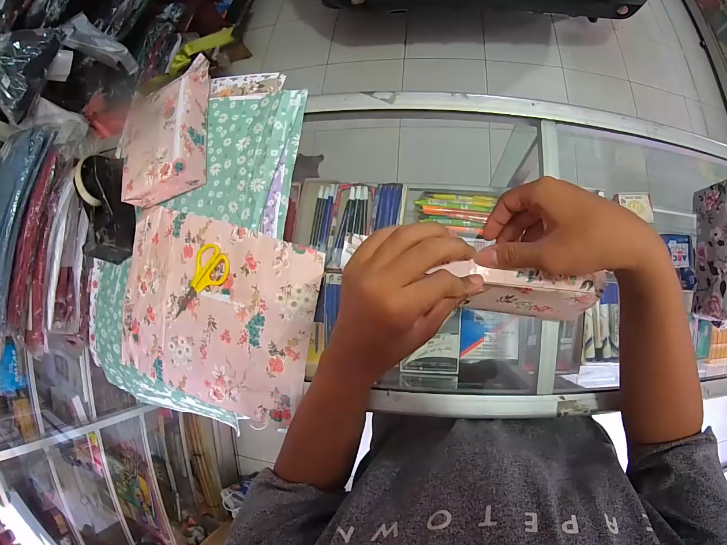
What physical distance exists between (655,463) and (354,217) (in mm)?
571

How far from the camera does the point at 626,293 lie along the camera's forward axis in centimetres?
22.9

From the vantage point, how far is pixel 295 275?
392mm

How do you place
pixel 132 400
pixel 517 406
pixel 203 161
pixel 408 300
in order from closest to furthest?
pixel 408 300, pixel 517 406, pixel 203 161, pixel 132 400

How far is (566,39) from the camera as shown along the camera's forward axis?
131.5 centimetres

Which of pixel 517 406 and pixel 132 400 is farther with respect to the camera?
pixel 132 400

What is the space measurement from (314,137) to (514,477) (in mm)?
1566

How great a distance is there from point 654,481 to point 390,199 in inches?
21.86

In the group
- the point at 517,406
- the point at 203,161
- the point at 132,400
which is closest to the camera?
the point at 517,406

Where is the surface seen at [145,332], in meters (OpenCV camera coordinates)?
(-0.322, 0.084, 0.439)

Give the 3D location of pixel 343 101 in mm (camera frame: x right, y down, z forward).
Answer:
(-32, -215, 412)

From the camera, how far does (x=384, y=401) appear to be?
373mm

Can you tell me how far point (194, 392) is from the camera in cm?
41.9

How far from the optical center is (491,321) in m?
0.537

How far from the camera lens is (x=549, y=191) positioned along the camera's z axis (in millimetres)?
240

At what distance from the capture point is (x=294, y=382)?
1.287ft

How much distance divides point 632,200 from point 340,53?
158.7 centimetres

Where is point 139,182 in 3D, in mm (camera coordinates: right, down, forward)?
(-306, -116, 394)

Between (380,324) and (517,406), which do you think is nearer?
(380,324)

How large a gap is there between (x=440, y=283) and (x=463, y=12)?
6.127 ft

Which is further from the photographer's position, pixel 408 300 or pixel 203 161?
pixel 203 161

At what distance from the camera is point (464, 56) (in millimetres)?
1436

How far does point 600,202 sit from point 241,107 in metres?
0.450
